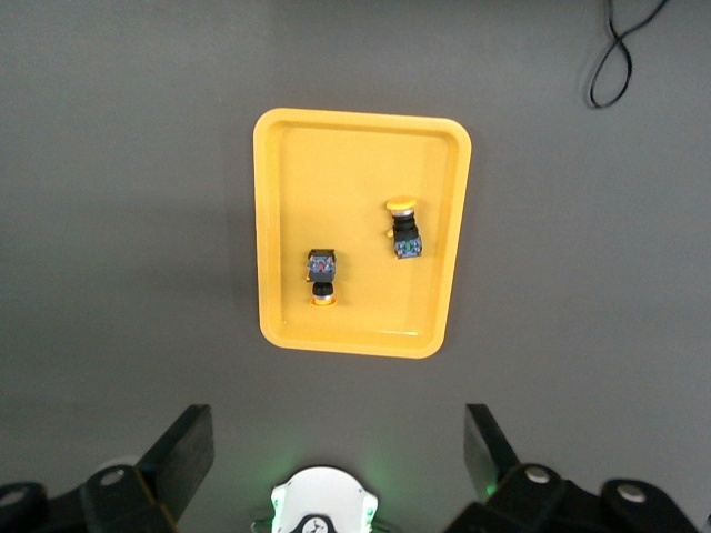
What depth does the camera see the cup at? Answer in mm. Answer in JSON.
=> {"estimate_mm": null}
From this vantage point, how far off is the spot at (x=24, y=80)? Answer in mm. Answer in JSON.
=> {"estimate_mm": 545}
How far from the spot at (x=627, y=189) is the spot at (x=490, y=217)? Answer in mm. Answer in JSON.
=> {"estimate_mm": 174}
